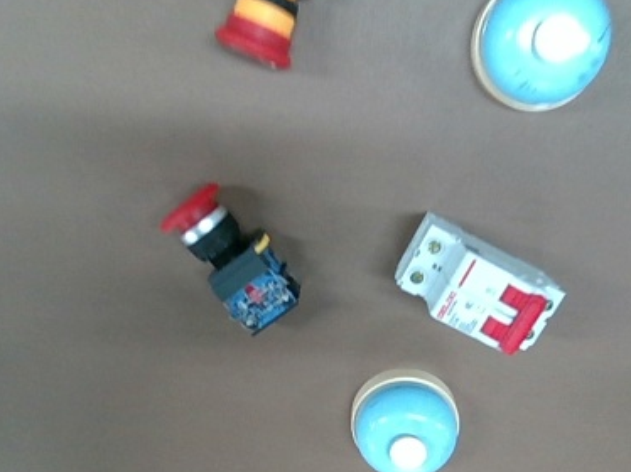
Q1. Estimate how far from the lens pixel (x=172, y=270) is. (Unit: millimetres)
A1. About 376 millimeters.

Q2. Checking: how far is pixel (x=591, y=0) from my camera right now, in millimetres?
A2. About 297 millimeters.

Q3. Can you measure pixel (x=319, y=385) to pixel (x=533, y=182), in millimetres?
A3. About 168 millimeters.

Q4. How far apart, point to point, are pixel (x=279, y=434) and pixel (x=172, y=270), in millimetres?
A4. About 119 millimeters.

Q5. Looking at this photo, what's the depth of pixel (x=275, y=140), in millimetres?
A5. About 355 millimeters.

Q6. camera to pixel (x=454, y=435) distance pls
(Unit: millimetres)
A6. About 358 millimeters.

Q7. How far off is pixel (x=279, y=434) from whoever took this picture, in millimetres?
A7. About 395 millimeters.

